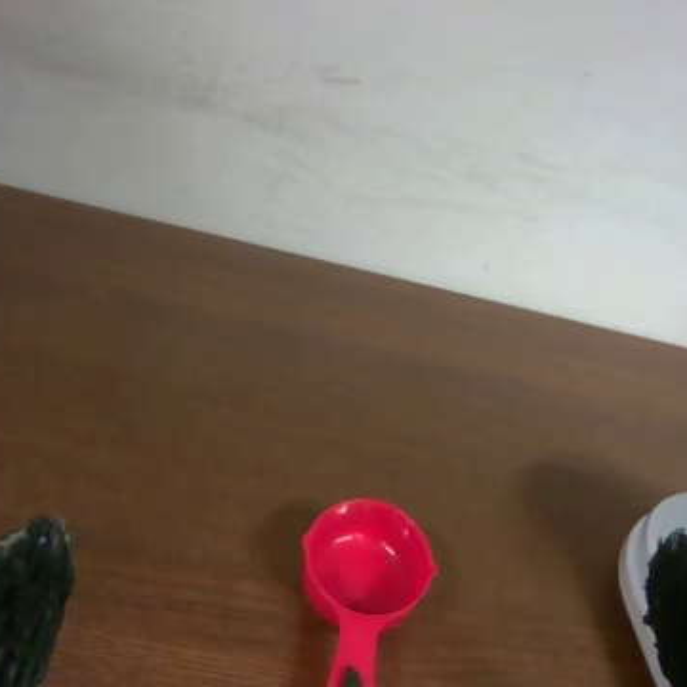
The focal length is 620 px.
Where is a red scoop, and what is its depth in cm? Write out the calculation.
Location: (367, 571)
Opposite edges: (313, 604), (434, 575)
Size in the image = √((434 − 313)² + (604 − 575)²) = 124 px
Physical size ≈ 5.5 cm
Distance from the camera = focal length × physical size ÷ size in the image = 620 × 5.5 ÷ 124 = 27.5 cm
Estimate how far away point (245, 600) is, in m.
0.275
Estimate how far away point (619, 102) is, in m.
0.547
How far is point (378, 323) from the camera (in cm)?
53.5
